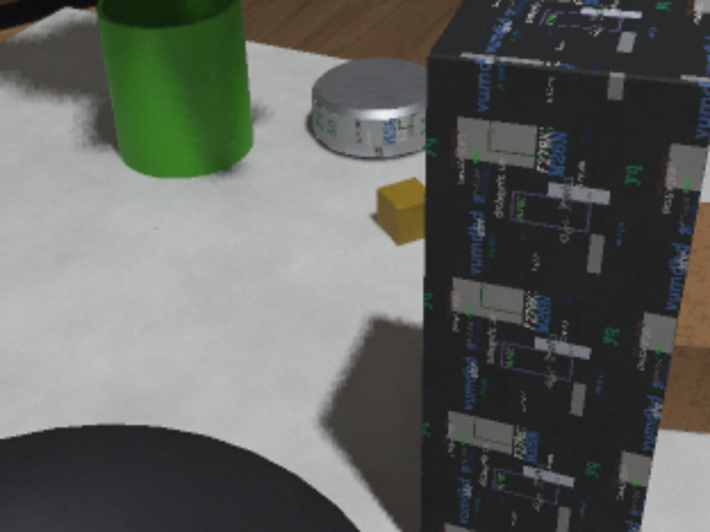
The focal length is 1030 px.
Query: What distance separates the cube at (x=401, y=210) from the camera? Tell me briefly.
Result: Estimated at 56.3cm.
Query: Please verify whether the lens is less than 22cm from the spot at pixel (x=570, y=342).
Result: no
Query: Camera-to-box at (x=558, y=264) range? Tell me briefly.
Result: 31.0cm, roughly.
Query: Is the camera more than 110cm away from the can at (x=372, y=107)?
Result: no
